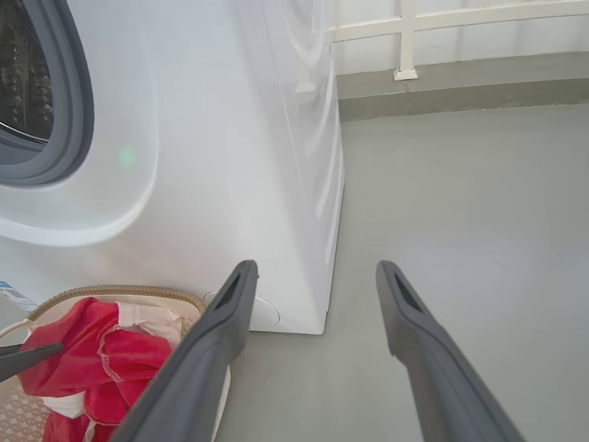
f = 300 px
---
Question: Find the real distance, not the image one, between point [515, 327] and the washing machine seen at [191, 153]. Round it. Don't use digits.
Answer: forty-eight centimetres

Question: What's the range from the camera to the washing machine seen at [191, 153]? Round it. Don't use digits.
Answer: twenty-six centimetres

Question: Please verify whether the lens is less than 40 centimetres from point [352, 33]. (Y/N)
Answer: N

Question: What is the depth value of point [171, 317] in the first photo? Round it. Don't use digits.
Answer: forty-two centimetres

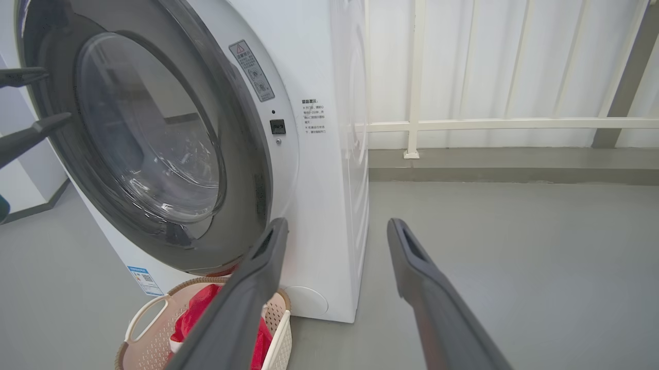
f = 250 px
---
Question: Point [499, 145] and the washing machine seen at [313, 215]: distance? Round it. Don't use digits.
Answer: one hundred twenty-five centimetres

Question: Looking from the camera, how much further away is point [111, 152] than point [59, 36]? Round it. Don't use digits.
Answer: fourteen centimetres

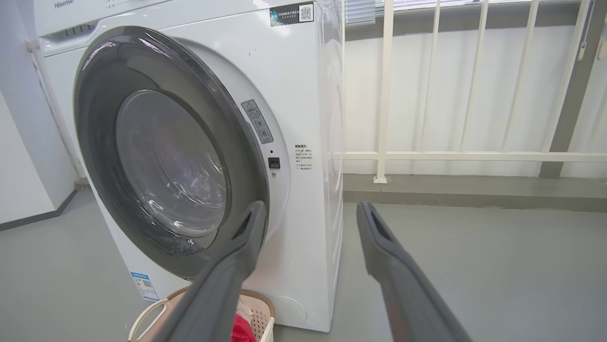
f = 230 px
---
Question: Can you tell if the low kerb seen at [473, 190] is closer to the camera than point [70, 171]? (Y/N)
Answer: Y

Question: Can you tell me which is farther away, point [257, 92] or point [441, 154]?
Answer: point [441, 154]

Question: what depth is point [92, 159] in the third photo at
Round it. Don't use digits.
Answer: fifty centimetres

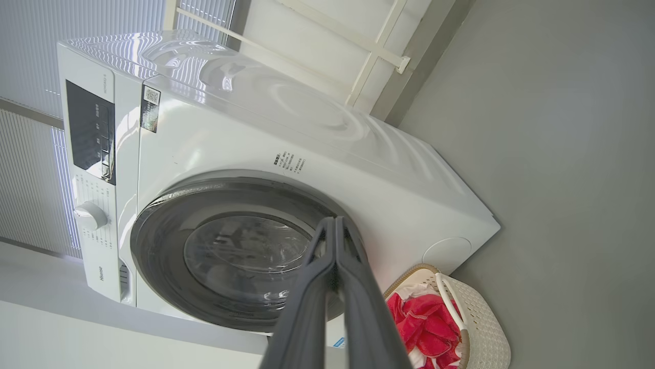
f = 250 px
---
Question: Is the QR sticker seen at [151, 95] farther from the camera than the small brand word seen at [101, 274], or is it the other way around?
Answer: the small brand word

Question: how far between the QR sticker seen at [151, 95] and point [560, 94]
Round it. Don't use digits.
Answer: seventy-seven centimetres

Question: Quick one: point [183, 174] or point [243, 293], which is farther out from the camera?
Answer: point [243, 293]

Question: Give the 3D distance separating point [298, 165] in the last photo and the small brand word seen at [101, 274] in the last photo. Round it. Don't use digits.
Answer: fifty-six centimetres

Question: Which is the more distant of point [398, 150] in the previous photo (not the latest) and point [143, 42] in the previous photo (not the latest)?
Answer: point [398, 150] in the previous photo (not the latest)

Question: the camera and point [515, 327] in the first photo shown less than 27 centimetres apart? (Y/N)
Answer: N

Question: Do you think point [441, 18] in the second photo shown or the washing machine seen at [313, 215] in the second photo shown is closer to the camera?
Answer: the washing machine seen at [313, 215] in the second photo shown

